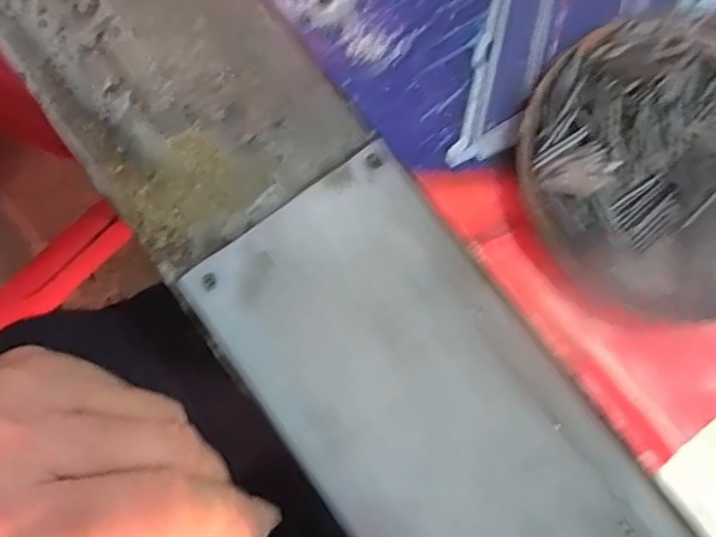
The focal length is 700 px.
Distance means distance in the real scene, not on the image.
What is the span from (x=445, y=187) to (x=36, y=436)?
0.160 m

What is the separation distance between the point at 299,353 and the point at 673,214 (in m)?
0.150

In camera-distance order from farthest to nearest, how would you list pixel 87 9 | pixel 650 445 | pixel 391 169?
pixel 87 9 > pixel 391 169 > pixel 650 445

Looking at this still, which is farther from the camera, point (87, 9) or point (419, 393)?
point (87, 9)

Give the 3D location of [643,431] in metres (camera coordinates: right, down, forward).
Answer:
(0.103, 0.058, 0.247)

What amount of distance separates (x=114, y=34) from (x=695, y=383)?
0.906 feet

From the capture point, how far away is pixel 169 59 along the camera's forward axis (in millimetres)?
301

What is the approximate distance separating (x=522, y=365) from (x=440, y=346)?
0.031 m

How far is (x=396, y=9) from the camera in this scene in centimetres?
28.6

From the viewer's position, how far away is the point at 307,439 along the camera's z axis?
262mm

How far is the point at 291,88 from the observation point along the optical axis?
0.951ft

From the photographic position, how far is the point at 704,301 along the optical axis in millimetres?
244

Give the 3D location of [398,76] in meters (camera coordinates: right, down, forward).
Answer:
(0.017, -0.079, 0.283)

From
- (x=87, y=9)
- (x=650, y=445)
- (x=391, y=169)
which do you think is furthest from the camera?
(x=87, y=9)

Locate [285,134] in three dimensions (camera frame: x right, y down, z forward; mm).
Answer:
(-29, -55, 288)

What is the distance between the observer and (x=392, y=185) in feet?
0.894

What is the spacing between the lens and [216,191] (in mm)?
291

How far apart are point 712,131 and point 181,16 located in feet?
0.740

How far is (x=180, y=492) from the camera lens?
0.613 feet

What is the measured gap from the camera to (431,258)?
267 mm

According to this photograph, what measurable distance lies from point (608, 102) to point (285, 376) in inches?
6.22

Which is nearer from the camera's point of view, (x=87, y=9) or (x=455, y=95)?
(x=455, y=95)
